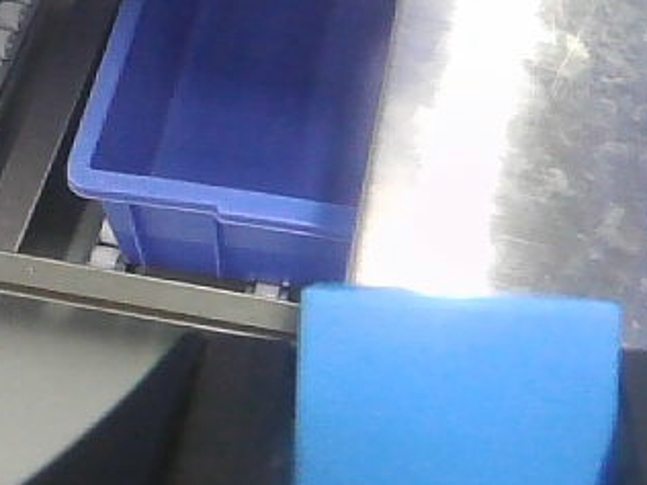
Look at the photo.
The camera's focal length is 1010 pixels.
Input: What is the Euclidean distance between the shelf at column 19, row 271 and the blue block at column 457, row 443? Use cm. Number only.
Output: 77.9
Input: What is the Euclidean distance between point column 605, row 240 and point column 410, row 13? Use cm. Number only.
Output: 10.8
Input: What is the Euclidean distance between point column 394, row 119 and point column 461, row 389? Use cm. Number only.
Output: 22.6
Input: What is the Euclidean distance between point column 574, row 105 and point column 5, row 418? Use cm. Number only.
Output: 79.1
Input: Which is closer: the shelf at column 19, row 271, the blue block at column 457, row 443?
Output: blue block
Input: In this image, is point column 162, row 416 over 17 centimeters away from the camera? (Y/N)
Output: N
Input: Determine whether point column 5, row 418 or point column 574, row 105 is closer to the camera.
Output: point column 574, row 105
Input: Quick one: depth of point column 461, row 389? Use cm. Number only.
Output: 10.3
